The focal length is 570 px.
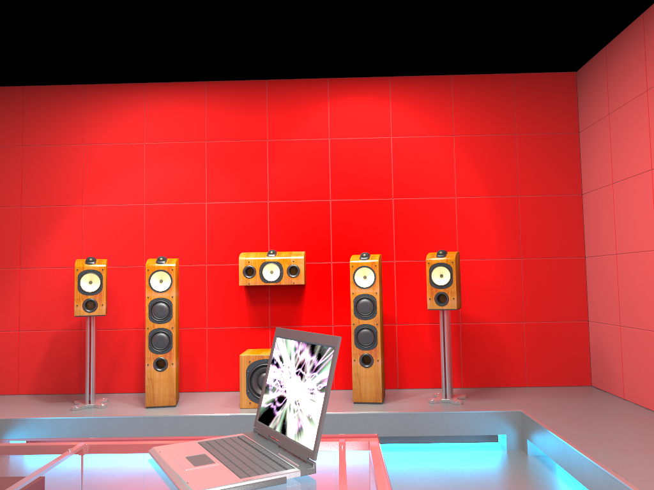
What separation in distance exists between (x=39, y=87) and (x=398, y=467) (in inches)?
158

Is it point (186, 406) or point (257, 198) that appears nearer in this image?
point (186, 406)

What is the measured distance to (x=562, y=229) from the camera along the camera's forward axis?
4.48 metres

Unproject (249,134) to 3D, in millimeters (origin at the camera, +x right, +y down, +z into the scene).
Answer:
(-627, -891, 4579)

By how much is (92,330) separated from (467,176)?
3.05 m

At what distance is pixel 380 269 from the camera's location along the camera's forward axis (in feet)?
13.4

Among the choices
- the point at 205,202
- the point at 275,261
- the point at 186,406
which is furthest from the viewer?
the point at 205,202

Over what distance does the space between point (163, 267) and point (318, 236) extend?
1226 millimetres

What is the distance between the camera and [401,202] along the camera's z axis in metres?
4.52

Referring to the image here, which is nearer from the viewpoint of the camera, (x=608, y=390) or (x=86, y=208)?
(x=608, y=390)

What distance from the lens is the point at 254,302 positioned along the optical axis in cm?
449

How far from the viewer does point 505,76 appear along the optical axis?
15.0ft

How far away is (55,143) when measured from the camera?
461 centimetres

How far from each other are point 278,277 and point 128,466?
3.00 m

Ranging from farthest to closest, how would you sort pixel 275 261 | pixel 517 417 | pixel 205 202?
pixel 205 202, pixel 275 261, pixel 517 417

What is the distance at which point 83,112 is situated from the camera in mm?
4619

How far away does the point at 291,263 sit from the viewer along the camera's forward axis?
4274 mm

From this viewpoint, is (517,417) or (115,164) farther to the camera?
(115,164)

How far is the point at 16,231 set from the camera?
4564mm

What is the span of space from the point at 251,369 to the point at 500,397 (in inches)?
69.8

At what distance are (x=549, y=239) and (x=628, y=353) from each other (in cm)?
105

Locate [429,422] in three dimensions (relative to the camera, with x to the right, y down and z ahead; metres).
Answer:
(0.66, 1.14, 3.63)

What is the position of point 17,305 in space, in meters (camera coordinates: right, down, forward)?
(-2.47, 0.49, 4.53)
